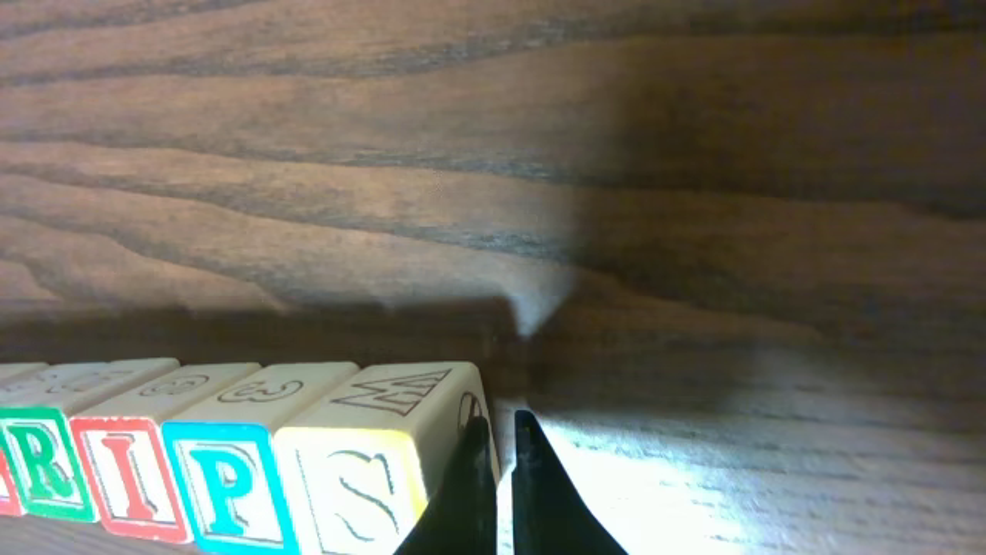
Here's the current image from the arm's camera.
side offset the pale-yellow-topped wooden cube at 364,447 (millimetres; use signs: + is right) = -20
